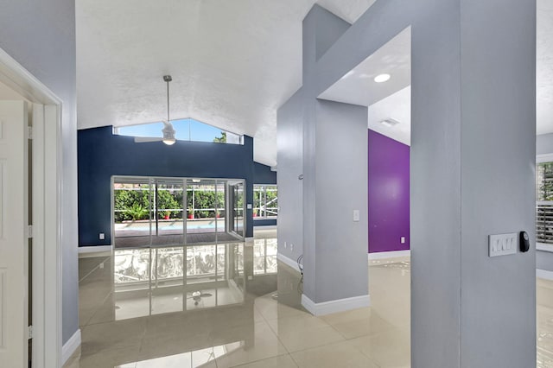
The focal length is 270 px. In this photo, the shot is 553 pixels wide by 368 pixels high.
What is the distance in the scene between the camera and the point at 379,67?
7.91ft

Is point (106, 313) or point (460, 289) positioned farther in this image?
point (106, 313)

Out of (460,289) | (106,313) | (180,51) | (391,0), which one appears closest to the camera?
(460,289)

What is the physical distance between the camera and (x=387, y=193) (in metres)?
6.05

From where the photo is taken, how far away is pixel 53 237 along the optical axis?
207 cm

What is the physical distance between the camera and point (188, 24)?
3.59 meters

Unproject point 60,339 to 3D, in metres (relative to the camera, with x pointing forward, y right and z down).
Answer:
(2.09, -1.70, 1.23)

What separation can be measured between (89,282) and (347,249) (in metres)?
4.12

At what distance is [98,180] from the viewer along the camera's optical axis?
22.5 ft

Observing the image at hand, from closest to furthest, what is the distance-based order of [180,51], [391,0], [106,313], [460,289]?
[460,289] → [391,0] → [106,313] → [180,51]

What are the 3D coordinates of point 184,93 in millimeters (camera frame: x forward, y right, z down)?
(5945, -2061, -2023)

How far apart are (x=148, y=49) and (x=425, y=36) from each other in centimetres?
382

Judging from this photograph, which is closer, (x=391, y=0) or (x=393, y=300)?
(x=391, y=0)

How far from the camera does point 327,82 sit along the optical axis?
288cm

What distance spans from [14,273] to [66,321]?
66 centimetres

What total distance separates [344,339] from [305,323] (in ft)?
1.56

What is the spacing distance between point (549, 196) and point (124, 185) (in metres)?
9.15

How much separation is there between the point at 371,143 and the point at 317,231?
3649 mm

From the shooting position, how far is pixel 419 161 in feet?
5.55

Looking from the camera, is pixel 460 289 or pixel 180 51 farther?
pixel 180 51

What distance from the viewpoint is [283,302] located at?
3.47m

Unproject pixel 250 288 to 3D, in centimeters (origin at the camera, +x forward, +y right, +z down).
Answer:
(402, -40, 159)

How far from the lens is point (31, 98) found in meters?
1.96
